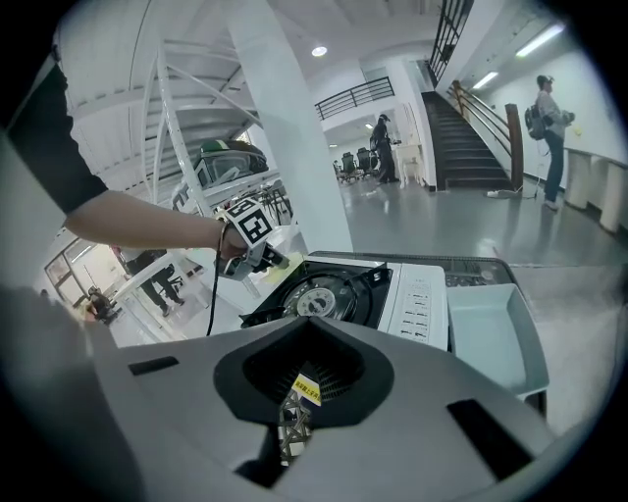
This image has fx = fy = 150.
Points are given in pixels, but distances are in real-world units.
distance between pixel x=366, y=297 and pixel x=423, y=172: 120.0 inches.
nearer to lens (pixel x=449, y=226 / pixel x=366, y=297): Pixel x=366, y=297.
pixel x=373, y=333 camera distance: 3.0 inches.
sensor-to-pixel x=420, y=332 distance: 5.6 inches.
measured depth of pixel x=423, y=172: 83.6 inches.
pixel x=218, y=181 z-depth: 22.5 inches.
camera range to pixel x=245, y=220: 10.2 inches.
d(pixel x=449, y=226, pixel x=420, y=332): 68.9 inches.
